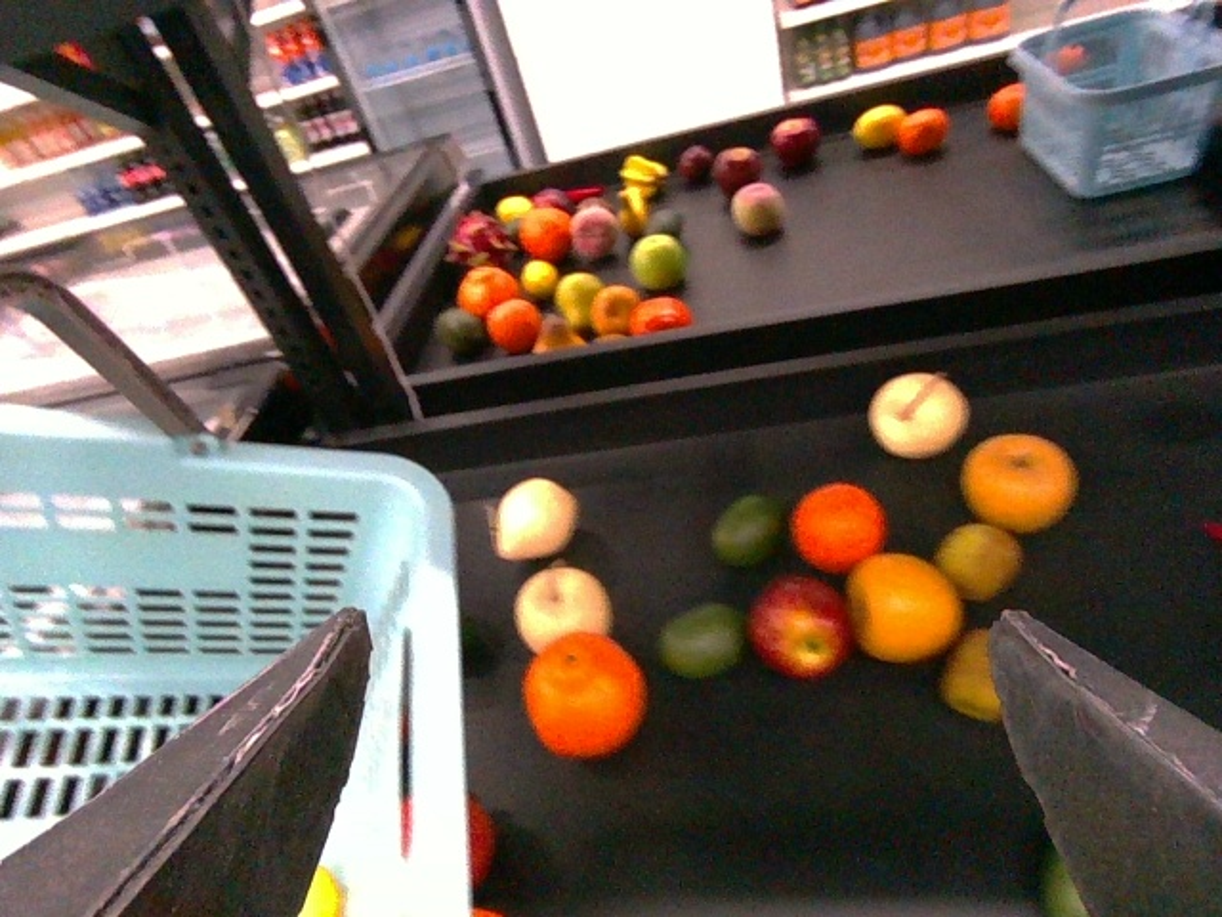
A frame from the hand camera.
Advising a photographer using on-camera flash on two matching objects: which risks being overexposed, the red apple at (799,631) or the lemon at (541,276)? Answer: The red apple.
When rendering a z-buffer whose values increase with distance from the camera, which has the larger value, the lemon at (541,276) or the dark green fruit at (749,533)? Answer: The lemon.
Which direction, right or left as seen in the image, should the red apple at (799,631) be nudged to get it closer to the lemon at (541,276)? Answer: Left.
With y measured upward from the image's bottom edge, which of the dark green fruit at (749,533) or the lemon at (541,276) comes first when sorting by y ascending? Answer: The dark green fruit.
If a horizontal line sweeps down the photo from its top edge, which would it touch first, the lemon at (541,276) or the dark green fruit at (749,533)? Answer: The lemon.
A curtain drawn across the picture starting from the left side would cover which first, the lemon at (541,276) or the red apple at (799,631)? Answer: The lemon.
